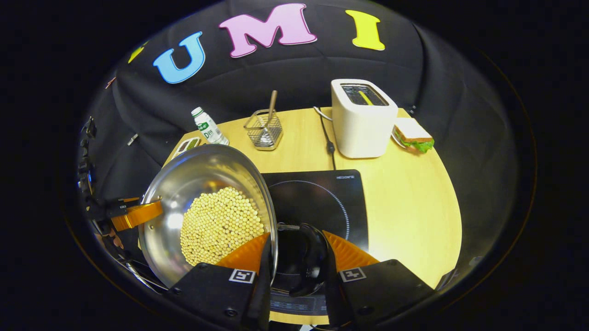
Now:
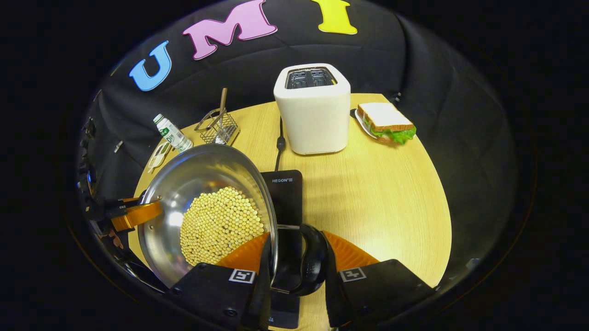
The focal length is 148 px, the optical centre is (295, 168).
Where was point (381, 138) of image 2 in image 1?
[409, 147]
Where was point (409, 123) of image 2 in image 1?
[429, 136]
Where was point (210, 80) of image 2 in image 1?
[246, 80]
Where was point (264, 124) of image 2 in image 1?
[307, 128]
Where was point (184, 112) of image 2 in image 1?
[217, 110]
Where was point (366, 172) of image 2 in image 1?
[398, 173]
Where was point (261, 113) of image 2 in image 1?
[301, 118]
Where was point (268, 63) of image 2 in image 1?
[306, 71]
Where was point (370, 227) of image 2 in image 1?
[405, 215]
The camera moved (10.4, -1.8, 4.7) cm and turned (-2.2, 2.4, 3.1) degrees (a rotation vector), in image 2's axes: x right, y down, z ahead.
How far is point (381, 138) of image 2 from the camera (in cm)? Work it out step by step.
Same point in image 1: (409, 147)
Lens distortion: too large to triangulate
Depth ≈ 26.8 cm
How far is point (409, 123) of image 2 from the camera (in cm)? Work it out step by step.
Same point in image 1: (429, 136)
Lens distortion: too large to triangulate
Depth ≈ 23.3 cm
